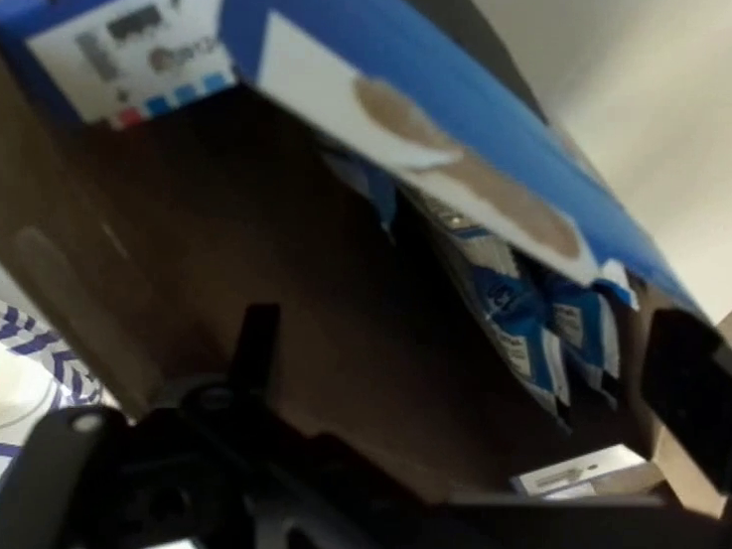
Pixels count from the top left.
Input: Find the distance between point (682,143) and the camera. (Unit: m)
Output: about 0.328 m
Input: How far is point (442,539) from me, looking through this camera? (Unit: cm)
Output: about 7.9 cm
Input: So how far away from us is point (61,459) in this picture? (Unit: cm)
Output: about 9.8 cm
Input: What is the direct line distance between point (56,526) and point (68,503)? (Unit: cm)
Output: about 0.4 cm
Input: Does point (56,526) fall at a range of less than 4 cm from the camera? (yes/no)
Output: no
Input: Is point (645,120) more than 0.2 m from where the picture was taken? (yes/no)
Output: yes
